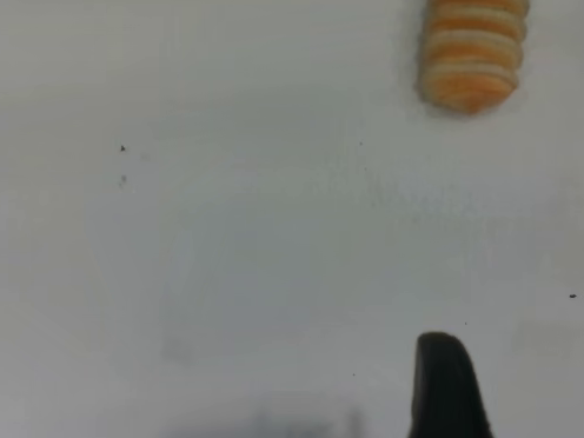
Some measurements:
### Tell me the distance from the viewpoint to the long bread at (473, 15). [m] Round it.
Roughly 0.45 metres from the viewpoint.

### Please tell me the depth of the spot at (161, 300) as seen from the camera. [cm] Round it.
That's 45 centimetres.

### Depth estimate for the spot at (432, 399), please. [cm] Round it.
Estimated at 10 centimetres.

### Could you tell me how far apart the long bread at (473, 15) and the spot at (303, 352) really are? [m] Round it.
It comes to 0.23 metres.

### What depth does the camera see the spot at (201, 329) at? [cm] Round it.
About 44 centimetres.

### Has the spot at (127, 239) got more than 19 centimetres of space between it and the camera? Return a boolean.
true

